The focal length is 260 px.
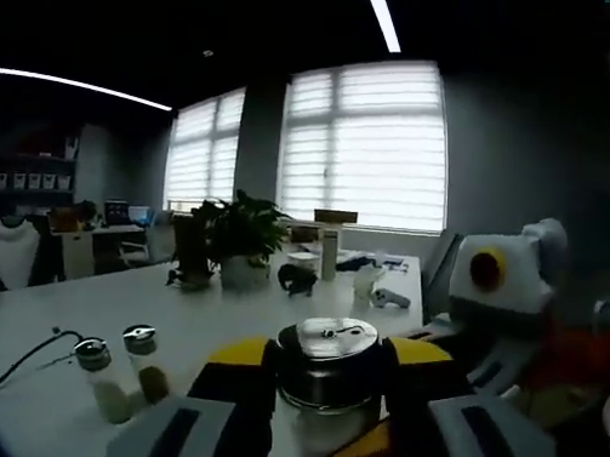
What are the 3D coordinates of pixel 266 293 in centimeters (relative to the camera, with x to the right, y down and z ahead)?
(-14.1, 23.3, 88.7)

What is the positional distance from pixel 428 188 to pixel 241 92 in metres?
2.63

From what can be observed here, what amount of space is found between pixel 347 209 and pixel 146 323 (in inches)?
83.52

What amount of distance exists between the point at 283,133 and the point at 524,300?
2.84 metres

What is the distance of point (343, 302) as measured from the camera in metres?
0.83

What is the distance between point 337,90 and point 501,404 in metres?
2.85

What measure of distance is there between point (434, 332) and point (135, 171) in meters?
5.61

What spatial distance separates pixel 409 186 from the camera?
2.15m

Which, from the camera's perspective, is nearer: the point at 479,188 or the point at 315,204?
the point at 479,188

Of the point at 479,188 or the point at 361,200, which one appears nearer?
the point at 479,188

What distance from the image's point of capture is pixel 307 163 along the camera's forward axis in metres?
2.62

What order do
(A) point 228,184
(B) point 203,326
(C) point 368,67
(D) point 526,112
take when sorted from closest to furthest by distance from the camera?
(B) point 203,326 < (D) point 526,112 < (C) point 368,67 < (A) point 228,184

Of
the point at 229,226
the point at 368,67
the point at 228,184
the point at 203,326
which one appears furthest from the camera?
the point at 228,184

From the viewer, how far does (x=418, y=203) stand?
212.1 centimetres

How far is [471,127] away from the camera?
1.76 metres

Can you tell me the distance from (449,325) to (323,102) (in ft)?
9.05

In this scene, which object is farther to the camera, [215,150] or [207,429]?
[215,150]

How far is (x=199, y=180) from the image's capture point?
340.8 centimetres

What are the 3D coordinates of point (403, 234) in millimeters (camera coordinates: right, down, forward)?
(872, 54, 2157)

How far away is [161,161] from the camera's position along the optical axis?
382.9 centimetres

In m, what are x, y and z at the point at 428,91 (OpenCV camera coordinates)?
(1.156, -1.331, 1.989)

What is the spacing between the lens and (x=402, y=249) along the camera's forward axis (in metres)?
2.17

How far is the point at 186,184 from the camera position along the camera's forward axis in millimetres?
3564
